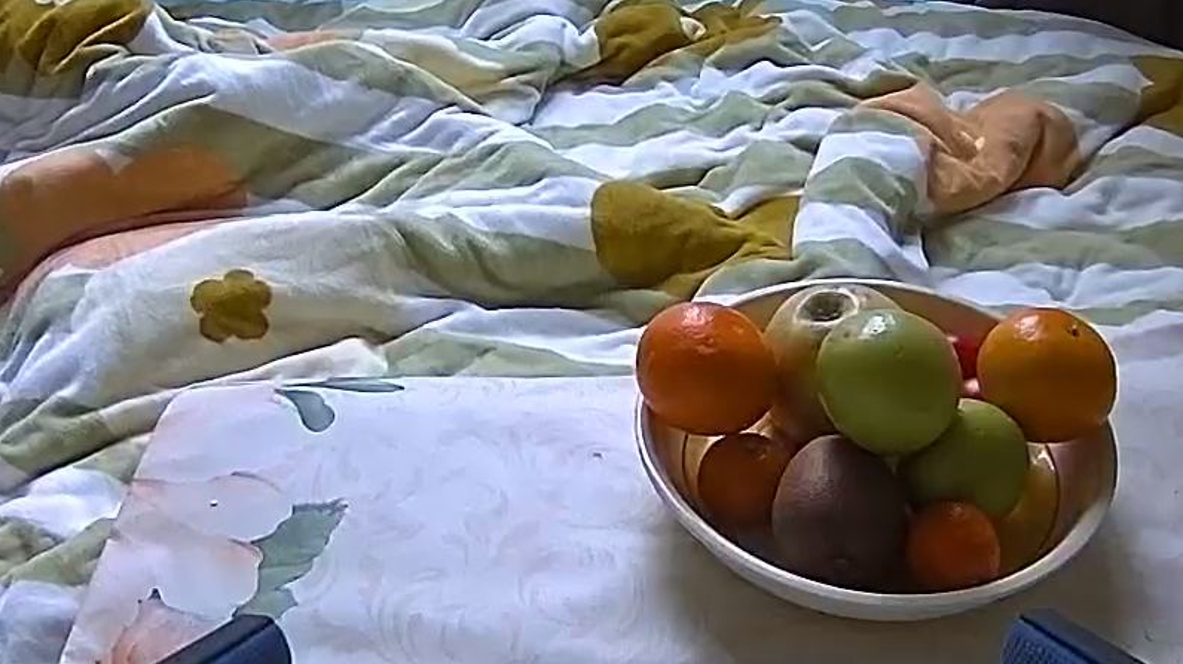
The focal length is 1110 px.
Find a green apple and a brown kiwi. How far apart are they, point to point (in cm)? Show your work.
Green apple: pixel (886, 379), depth ≈ 39.3 cm
Brown kiwi: pixel (838, 510), depth ≈ 39.1 cm
Offset in the image plane ≈ 5.0 cm
Depth offset = 39.3 - 39.1 = 0.2 cm
Total distance = √(offset in the image plane² + depth offset²) = √(5.0² + 0.2²) = 5.0 cm
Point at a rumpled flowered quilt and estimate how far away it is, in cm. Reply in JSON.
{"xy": [199, 228], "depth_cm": 89.1}
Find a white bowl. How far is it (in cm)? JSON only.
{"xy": [1079, 525], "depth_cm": 39.7}
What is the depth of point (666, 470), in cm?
42.8
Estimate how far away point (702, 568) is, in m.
0.428
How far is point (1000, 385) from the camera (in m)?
0.427
